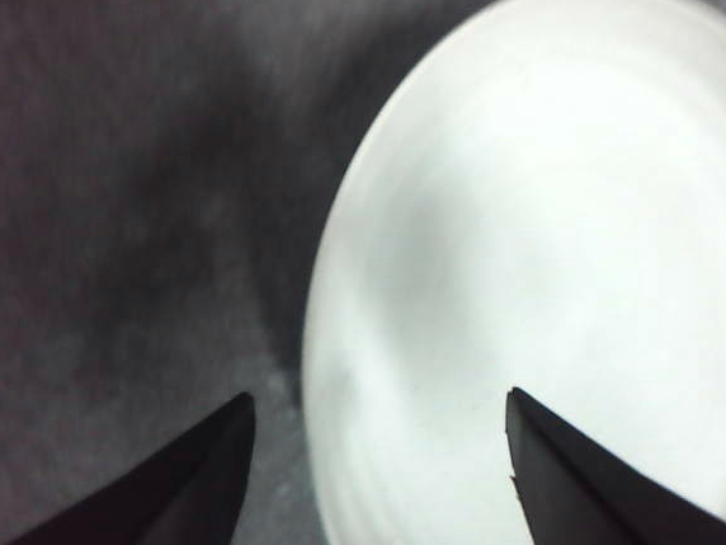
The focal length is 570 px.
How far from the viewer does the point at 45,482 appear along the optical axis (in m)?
0.150

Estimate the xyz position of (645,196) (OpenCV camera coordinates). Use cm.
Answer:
(9.7, -2.6, 19.6)

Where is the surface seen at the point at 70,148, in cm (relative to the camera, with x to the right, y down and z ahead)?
(-7.7, -3.3, 15.6)

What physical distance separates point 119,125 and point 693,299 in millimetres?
193

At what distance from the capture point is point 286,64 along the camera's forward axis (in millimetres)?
171

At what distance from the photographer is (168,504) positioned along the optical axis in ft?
0.275

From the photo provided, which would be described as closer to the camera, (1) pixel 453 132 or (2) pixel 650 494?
(2) pixel 650 494

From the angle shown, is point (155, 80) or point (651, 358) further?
point (651, 358)

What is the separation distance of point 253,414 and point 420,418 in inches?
2.43

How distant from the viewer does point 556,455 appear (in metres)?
0.091

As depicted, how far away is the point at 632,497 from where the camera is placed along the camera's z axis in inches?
3.09

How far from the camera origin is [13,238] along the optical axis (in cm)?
15.2

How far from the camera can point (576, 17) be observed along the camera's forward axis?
181mm

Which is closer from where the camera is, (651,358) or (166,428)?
(166,428)

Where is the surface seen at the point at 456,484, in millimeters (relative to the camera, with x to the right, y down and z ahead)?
(28, 63, 171)

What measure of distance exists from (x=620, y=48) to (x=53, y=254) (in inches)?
7.24

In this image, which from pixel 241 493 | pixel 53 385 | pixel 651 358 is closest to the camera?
pixel 241 493

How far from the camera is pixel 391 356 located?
16.4 cm

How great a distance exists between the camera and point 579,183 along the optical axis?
0.189 metres

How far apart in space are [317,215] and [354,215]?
23mm

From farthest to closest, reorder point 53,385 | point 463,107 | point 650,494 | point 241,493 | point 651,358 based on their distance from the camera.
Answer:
point 651,358
point 463,107
point 53,385
point 241,493
point 650,494

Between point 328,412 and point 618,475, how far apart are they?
0.249 feet
